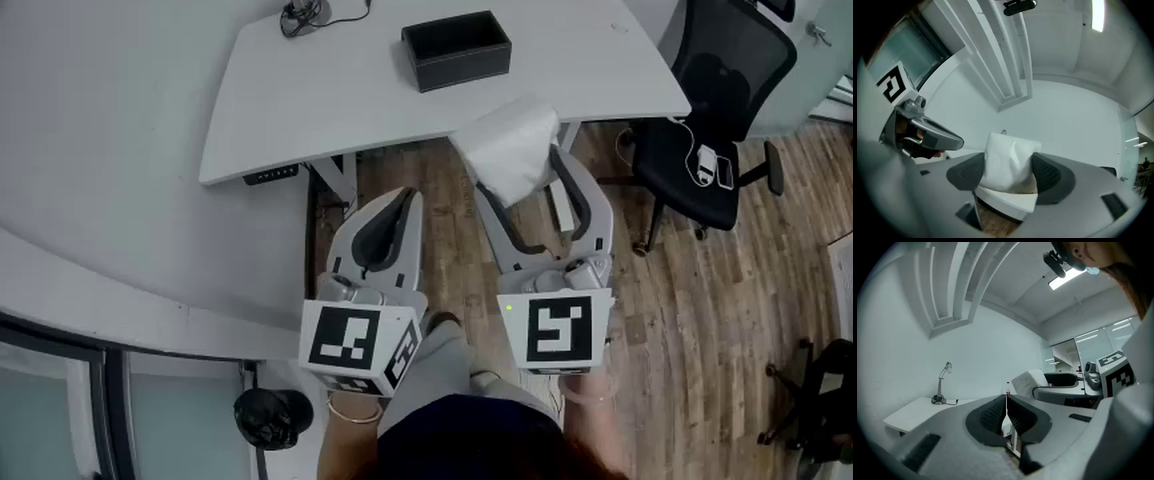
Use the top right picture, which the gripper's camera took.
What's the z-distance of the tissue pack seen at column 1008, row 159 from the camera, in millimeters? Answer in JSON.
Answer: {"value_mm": 86}
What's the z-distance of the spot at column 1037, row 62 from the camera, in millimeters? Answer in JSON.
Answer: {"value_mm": 1632}
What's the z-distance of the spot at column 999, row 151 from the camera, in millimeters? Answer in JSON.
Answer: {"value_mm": 94}
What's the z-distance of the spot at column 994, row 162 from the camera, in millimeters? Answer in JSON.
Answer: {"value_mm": 86}
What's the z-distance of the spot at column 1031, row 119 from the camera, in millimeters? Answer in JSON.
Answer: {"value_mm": 1017}
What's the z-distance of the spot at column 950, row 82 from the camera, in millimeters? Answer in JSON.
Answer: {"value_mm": 518}
